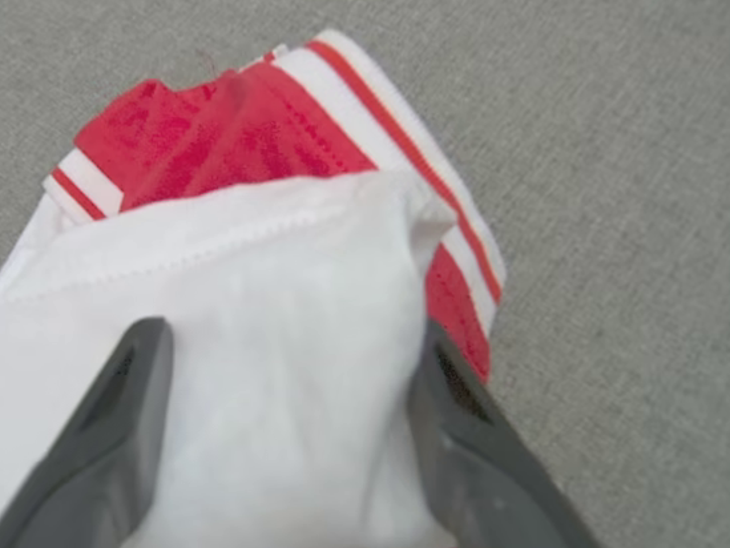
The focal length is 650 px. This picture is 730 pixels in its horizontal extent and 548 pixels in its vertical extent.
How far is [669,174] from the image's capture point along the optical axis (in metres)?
0.193

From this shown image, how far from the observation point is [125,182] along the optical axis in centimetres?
18.5

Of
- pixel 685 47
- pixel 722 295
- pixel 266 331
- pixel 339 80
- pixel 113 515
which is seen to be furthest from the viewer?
pixel 685 47

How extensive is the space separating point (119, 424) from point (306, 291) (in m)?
0.032

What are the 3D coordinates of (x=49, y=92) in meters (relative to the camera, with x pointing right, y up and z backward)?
(-0.109, 0.062, -0.215)

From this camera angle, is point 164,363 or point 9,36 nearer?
point 164,363

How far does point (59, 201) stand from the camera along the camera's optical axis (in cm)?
18.4

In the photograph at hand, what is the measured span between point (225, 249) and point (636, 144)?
0.141 metres

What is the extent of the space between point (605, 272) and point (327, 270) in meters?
0.110

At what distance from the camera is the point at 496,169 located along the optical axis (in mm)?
193

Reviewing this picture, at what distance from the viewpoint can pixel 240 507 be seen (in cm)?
9.1

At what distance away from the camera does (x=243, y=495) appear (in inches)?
3.59

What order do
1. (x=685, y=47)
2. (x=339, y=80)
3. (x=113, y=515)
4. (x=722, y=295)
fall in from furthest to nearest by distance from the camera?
(x=685, y=47) > (x=722, y=295) > (x=339, y=80) > (x=113, y=515)

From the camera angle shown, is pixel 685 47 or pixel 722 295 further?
pixel 685 47

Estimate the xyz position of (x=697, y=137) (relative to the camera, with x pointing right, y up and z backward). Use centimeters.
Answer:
(9.6, 3.9, -19.8)

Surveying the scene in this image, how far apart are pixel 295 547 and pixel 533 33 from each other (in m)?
0.179

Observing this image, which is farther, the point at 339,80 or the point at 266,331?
the point at 339,80

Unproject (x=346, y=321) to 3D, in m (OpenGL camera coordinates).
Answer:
(-0.003, -0.007, -0.094)

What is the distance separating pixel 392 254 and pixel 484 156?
109 millimetres

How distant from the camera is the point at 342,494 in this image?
9.1 cm

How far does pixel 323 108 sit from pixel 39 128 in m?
0.134

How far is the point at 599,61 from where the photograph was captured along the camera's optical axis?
208 mm

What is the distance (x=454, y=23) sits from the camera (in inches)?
8.56
